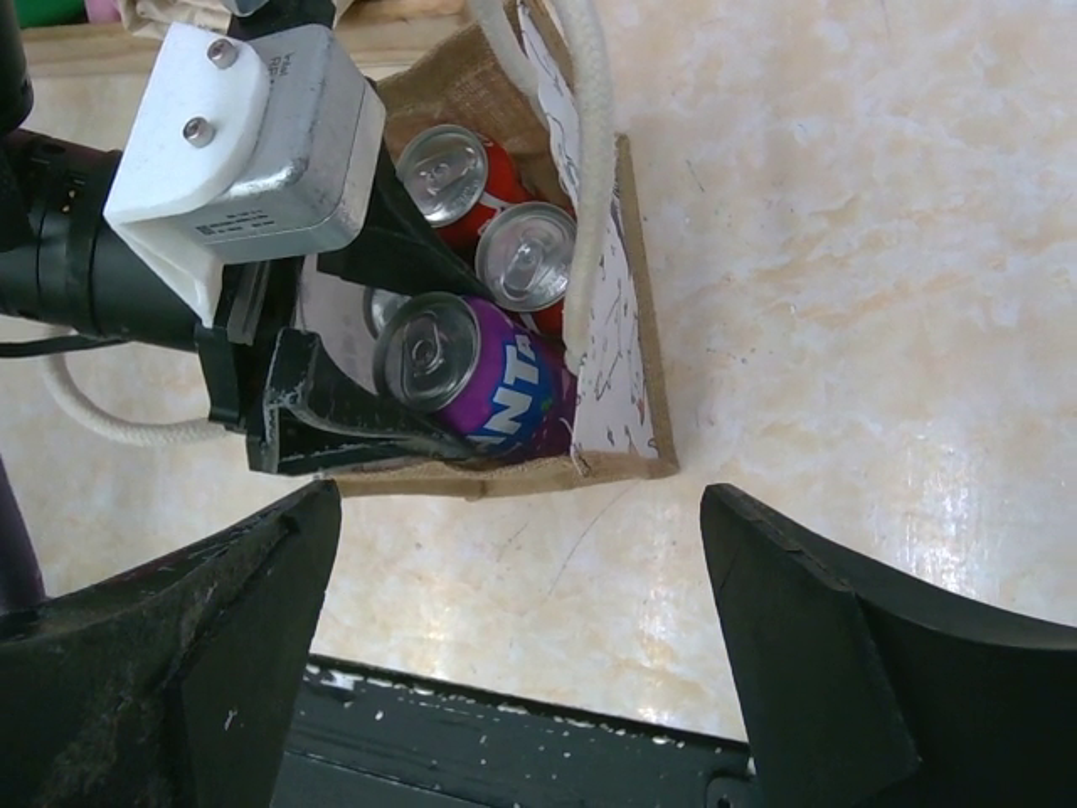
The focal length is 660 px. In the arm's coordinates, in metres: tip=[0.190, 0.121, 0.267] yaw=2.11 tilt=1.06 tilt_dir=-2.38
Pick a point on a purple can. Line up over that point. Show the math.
Purple can: pixel (455, 361)
Spot straight below the gripper: (685, 504)
Error right in the image ~ -0.065 m
Error up in the image ~ 0.055 m
Image right, in the arm's axes = (cos(yaw), sin(yaw)) = (cos(2.11), sin(2.11)) = (-0.513, 0.858)
Image up, in the arm's axes = (-sin(yaw), cos(yaw)) = (-0.858, -0.513)
Move = error right * image right + error up * image up = -0.065 * (-0.513, 0.858) + 0.055 * (-0.858, -0.513) = (-0.014, -0.084) m
New position = tip + move = (0.190, 0.121) + (-0.014, -0.084) = (0.176, 0.037) m
Length of the move = sqrt((-0.014)**2 + (-0.084)**2) = 0.085 m
Lined up before moving (within 0.02 m)? 0.085 >= 0.02, so no
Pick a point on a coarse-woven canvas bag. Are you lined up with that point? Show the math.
Coarse-woven canvas bag: pixel (458, 85)
Spot straight below the gripper: (685, 504)
Error right in the image ~ -0.084 m
Error up in the image ~ 0.199 m
Image right, in the arm's axes = (cos(yaw), sin(yaw)) = (cos(2.11), sin(2.11)) = (-0.513, 0.858)
Image up, in the arm's axes = (-sin(yaw), cos(yaw)) = (-0.858, -0.513)
Move = error right * image right + error up * image up = -0.084 * (-0.513, 0.858) + 0.199 * (-0.858, -0.513) = (-0.128, -0.174) m
New position = tip + move = (0.190, 0.121) + (-0.128, -0.174) = (0.062, -0.053) m
Length of the move = sqrt((-0.128)**2 + (-0.174)**2) = 0.216 m
Lined up (within 0.02 m)? 0.216 >= 0.02, so no
